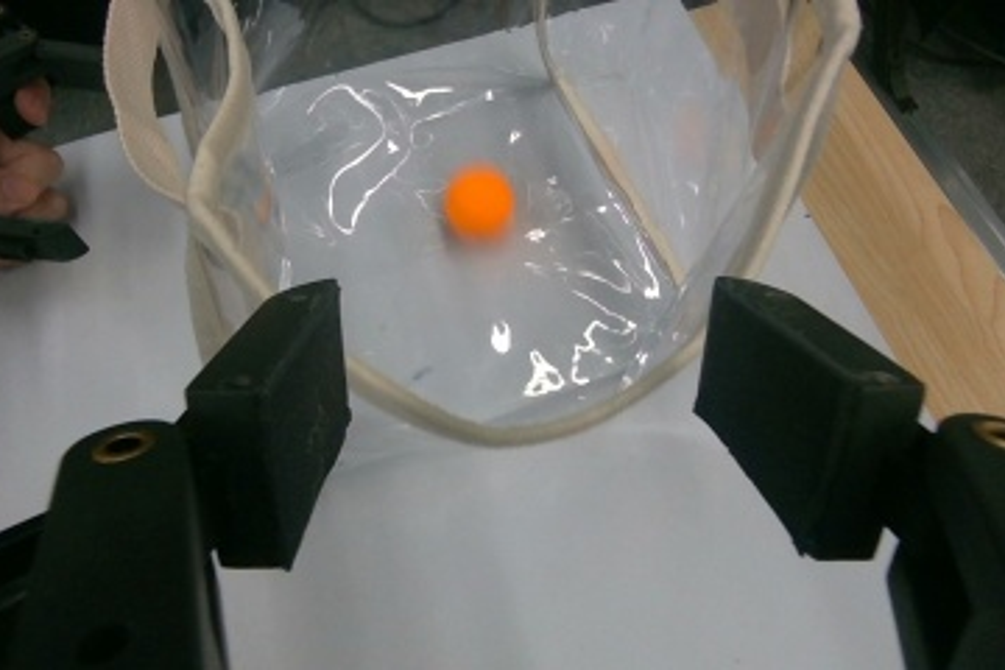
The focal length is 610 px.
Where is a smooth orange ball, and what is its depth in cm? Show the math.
Location: (481, 196)
Edge pixels: (480, 166), (480, 238)
Apparent size = 238 - 166 = 72 px
Real size ≈ 4.4 cm
Distance from the camera = focal length × real size / apparent size = 610 × 4.4 / 72 = 37.3 cm
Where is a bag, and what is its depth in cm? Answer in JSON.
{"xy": [517, 330], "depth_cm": 34.0}
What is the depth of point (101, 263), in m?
0.37
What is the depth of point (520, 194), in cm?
37.0
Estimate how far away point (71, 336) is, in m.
0.35
